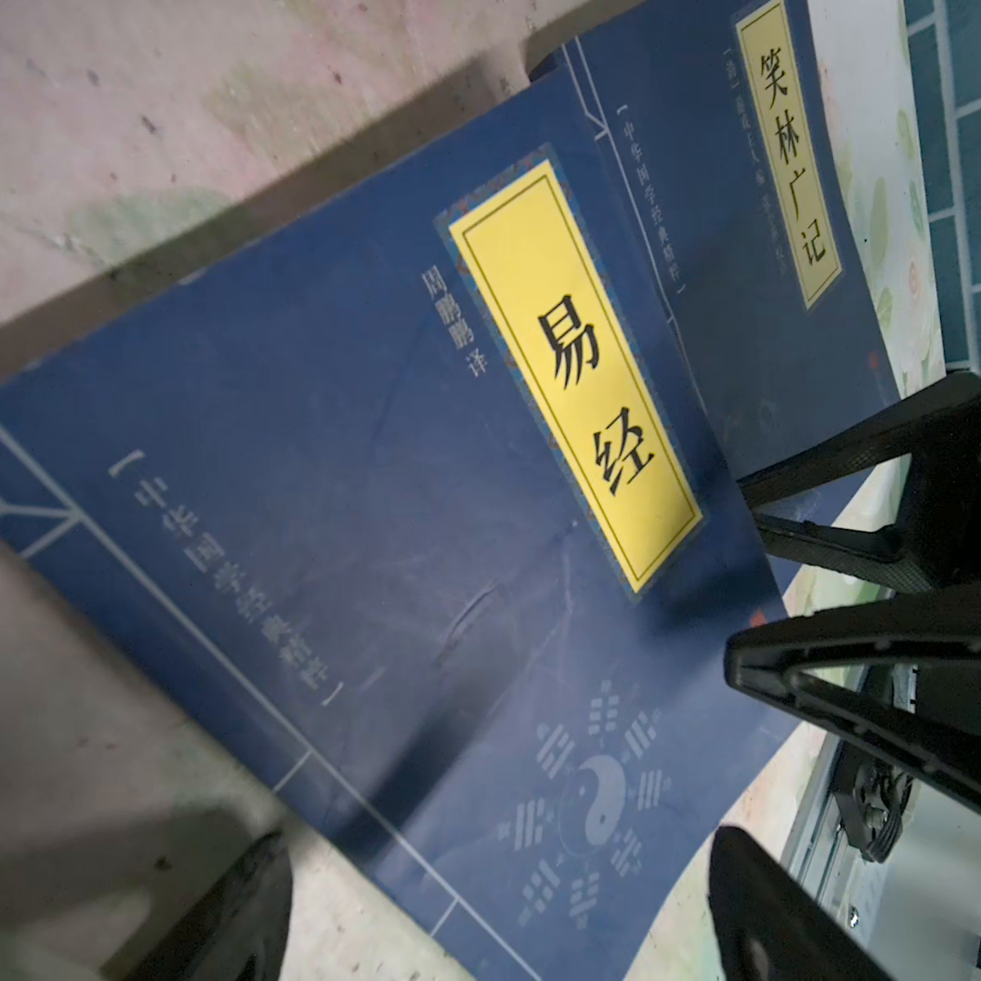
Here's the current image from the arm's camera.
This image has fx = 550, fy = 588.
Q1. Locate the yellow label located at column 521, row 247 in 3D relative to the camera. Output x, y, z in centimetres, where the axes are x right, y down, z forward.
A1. (0.5, -5.6, 11.5)

